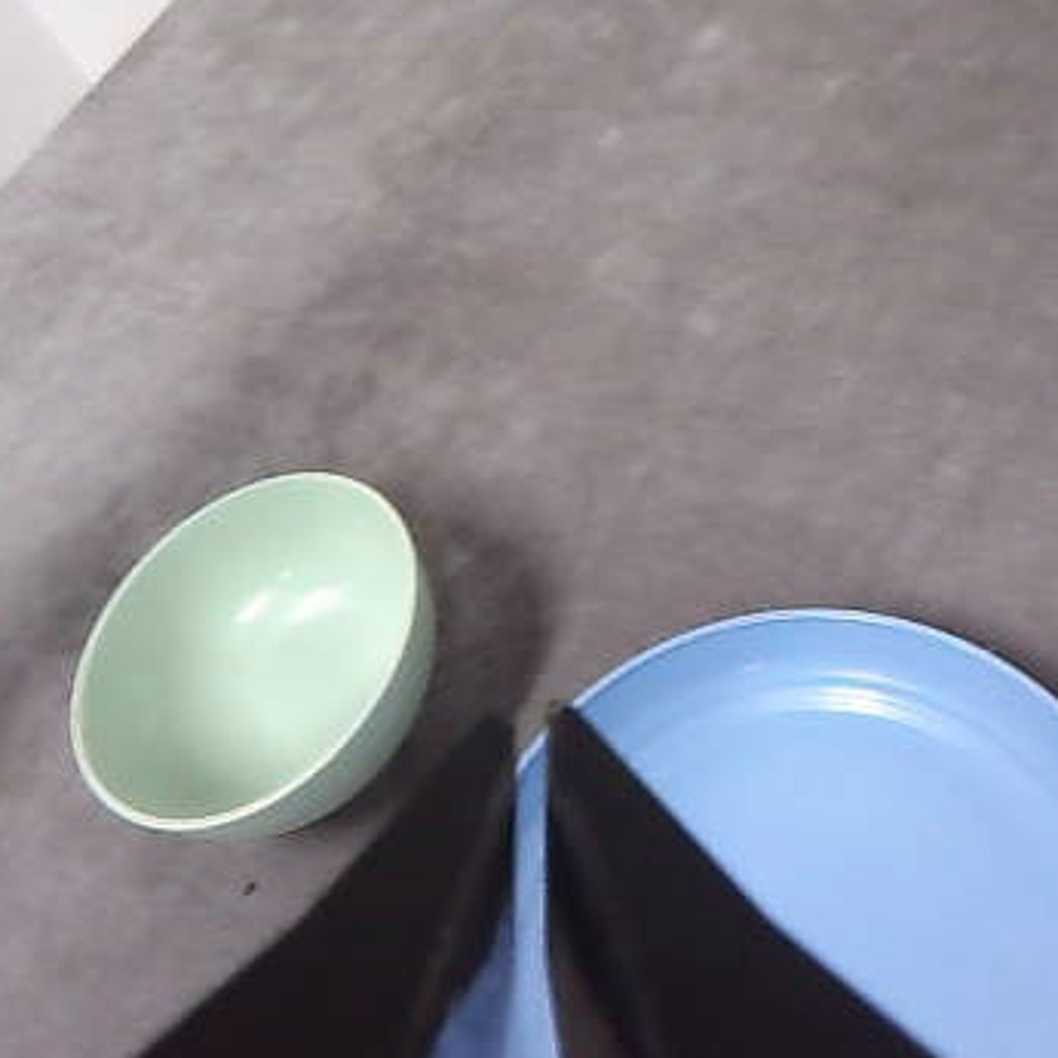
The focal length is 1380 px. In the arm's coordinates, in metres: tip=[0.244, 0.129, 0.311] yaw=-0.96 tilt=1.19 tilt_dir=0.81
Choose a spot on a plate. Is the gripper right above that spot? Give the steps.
Plate: pixel (918, 814)
Spot straight below the gripper: below the image
Error right in the image ≈ -0.006 m
Error up in the image ≈ 0.134 m
Image right, in the arm's axes = (cos(yaw), sin(yaw)) = (cos(-0.96), sin(-0.96)) = (0.574, -0.819)
Image up, in the arm's axes = (-sin(yaw), cos(yaw)) = (0.819, 0.574)
Move = error right · image right + error up · image up = -0.006 · (0.574, -0.819) + 0.134 · (0.819, 0.574) = (0.106, 0.082) m
New position = tip + move = (0.244, 0.129) + (0.106, 0.082) = (0.350, 0.211) m
Distance to move = √(0.106² + 0.082²) = 0.134 m
Lined up (within 0.02 m)? 0.134 ≥ 0.02, so no
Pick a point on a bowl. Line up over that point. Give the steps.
Bowl: pixel (259, 660)
Spot straight below the gripper: below the image
Error right in the image ≈ -0.236 m
Error up in the image ≈ 0.241 m
Image right, in the arm's axes = (cos(yaw), sin(yaw)) = (cos(-0.96), sin(-0.96)) = (0.574, -0.819)
Image up, in the arm's axes = (-sin(yaw), cos(yaw)) = (0.819, 0.574)
Move = error right · image right + error up · image up = -0.236 · (0.574, -0.819) + 0.241 · (0.819, 0.574) = (0.062, 0.332) m
New position = tip + move = (0.244, 0.129) + (0.062, 0.332) = (0.306, 0.461) m
Distance to move = √(0.062² + 0.332²) = 0.338 m
Lined up to begin with (within 0.02 m)? 0.338 ≥ 0.02, so no
